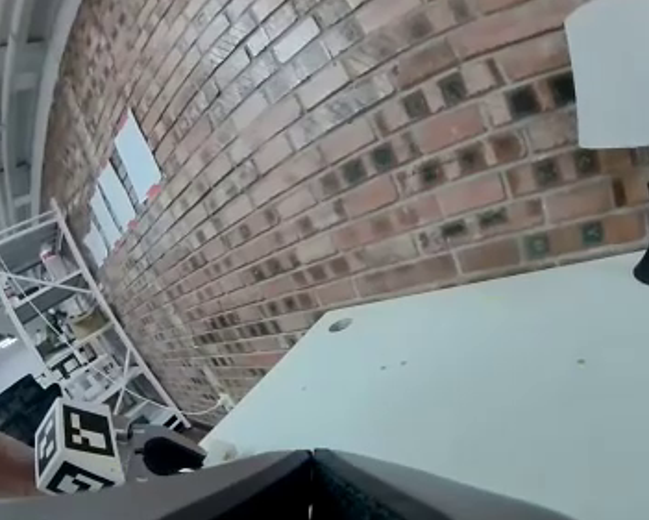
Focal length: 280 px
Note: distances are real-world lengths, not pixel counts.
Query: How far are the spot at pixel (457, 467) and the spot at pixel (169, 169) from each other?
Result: 103.8 cm.
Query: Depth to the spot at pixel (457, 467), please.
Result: 19.0 cm.
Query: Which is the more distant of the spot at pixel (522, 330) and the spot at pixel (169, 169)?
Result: The spot at pixel (169, 169).
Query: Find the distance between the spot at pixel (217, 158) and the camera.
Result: 74.2 cm.
